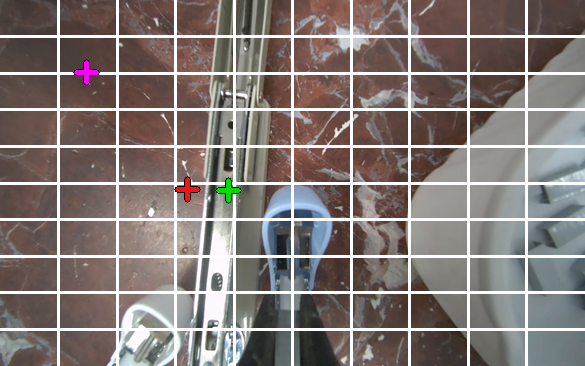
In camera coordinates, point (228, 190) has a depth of 0.101 m.
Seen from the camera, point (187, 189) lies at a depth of 0.126 m.
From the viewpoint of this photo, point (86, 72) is 0.126 m away.
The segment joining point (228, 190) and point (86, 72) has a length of 0.118 m.
